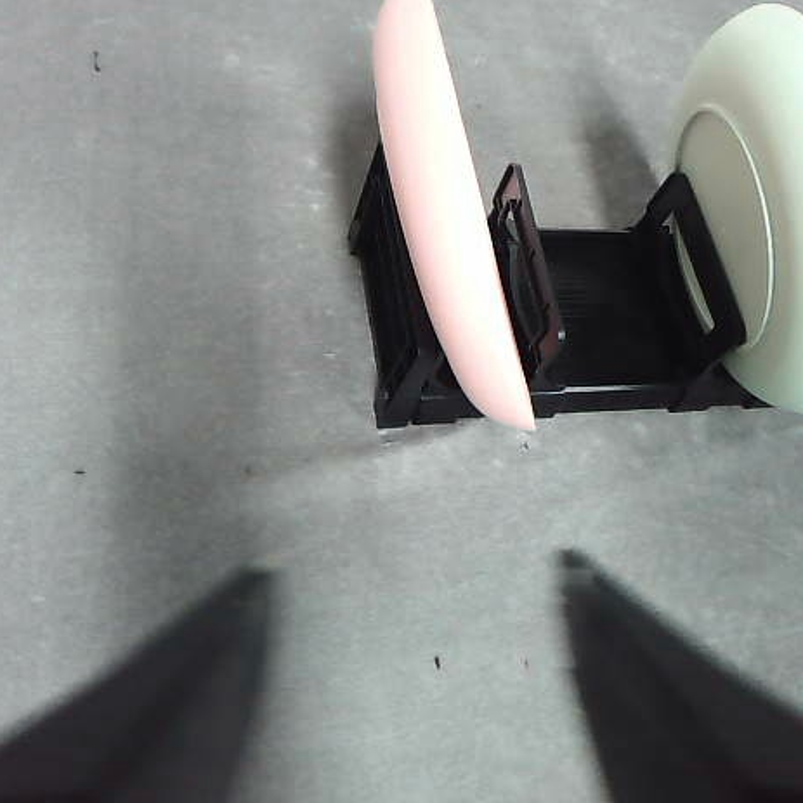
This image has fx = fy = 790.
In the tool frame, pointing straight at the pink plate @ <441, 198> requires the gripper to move up.
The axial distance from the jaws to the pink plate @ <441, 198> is 16.8 cm.
